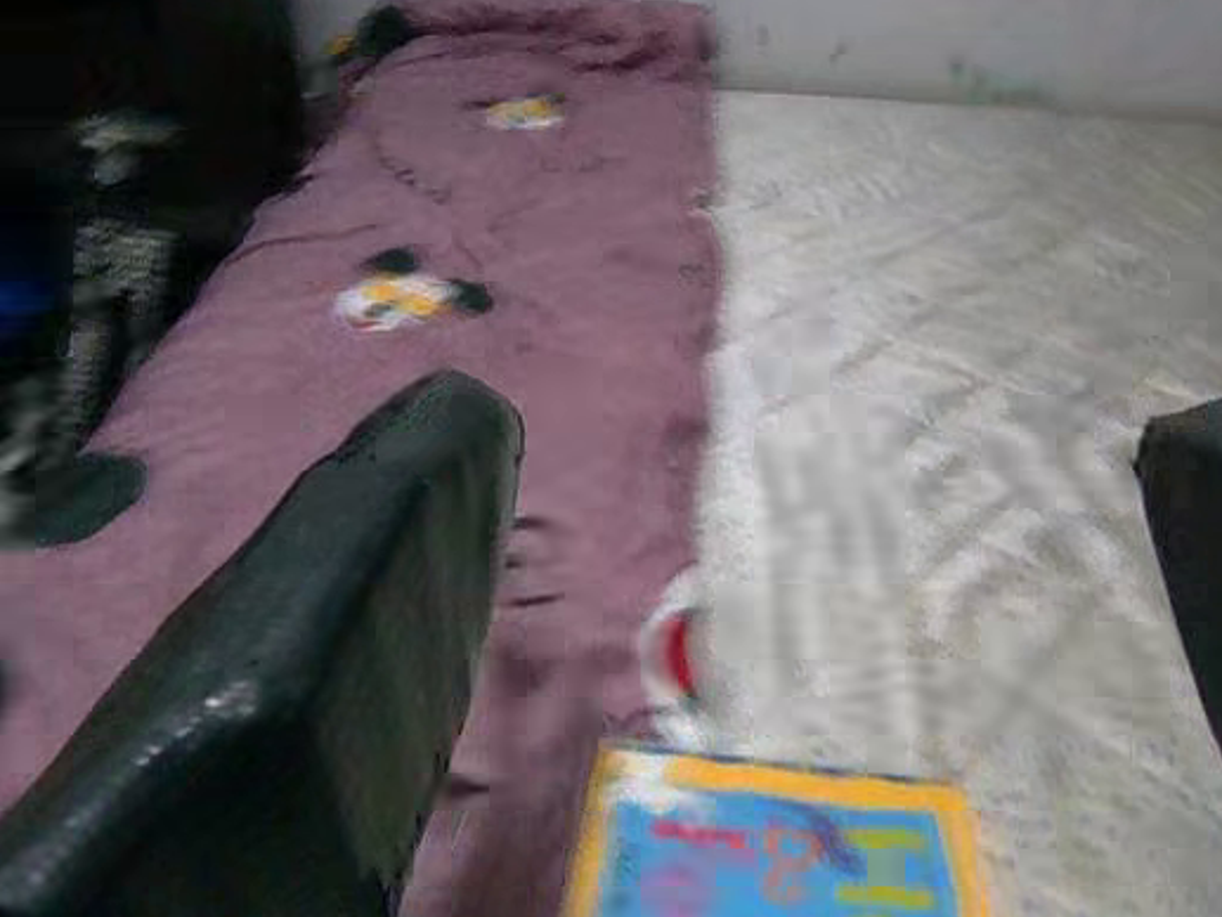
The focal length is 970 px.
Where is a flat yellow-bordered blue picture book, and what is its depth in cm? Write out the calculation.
Position in the image: (778, 882)
Endpoints: (575, 852), (979, 852)
Size in pixels = 979 - 575 = 404 px
Physical size ≈ 18.2 cm
Depth = focal length * physical size / size in pixels = 970 * 18.2 / 404 = 43.7 cm
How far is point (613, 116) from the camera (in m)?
1.170
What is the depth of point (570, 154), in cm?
106.2
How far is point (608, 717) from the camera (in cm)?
46.7
